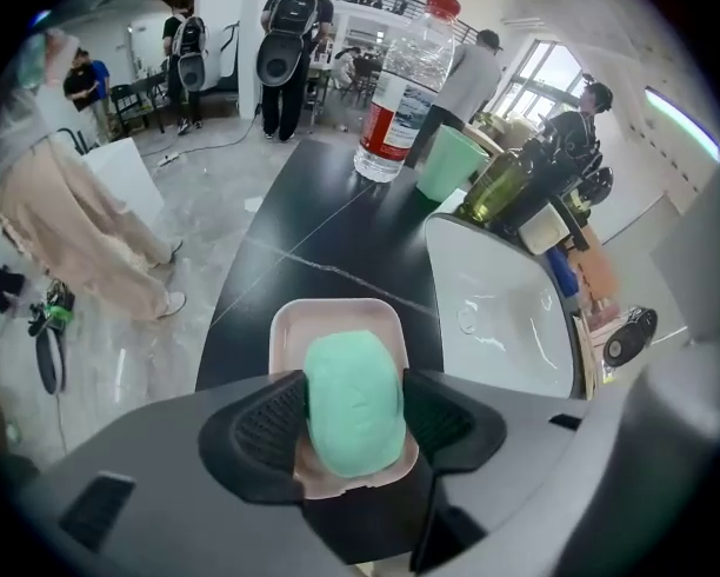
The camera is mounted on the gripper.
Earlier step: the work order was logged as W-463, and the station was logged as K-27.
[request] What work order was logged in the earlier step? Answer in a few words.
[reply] W-463
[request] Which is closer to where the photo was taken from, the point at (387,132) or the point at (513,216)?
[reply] the point at (387,132)
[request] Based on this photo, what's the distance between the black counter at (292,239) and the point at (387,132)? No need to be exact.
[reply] 16 centimeters
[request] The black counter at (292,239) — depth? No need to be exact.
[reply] 15 centimeters
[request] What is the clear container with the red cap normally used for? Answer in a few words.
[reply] Holding drinking water
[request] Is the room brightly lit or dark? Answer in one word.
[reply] Bright
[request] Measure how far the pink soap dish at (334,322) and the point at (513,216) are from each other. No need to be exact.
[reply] 38 centimeters
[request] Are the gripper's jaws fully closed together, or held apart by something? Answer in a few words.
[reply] Held apart by an object
